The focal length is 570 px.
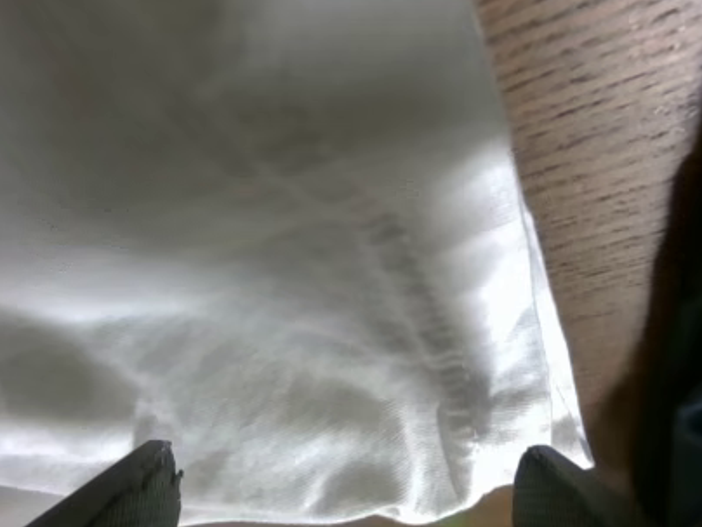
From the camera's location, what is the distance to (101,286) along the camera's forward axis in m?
0.09

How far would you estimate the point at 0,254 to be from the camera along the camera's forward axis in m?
0.09

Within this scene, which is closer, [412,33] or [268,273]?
[412,33]

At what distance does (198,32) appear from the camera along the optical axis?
6.2cm

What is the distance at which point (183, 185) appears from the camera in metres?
0.08

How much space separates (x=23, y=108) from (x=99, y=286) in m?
0.03

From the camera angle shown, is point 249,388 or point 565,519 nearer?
point 565,519

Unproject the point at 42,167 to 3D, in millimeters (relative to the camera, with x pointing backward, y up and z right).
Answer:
(-75, 13, -42)

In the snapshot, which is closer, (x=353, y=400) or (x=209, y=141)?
(x=209, y=141)

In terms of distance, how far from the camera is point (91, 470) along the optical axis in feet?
0.49

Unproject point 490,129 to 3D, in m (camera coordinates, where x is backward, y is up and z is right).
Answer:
(-0.072, 0.017, 0.018)

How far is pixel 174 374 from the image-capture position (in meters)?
0.12

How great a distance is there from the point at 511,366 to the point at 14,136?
92 mm

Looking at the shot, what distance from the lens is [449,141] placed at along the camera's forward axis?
2.87 inches

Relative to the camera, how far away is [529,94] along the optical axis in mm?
69

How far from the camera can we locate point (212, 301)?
0.322 feet

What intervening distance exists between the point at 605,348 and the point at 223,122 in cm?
8.8

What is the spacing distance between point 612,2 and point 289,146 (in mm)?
40

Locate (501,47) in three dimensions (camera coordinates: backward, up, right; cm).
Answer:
(-6.4, 2.4, 1.7)

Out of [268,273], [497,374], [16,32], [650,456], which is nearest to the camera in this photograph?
[16,32]

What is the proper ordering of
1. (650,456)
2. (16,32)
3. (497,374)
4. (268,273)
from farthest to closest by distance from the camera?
(650,456)
(497,374)
(268,273)
(16,32)

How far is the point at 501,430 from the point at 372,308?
2.14 inches

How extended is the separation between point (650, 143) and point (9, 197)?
8.9 centimetres
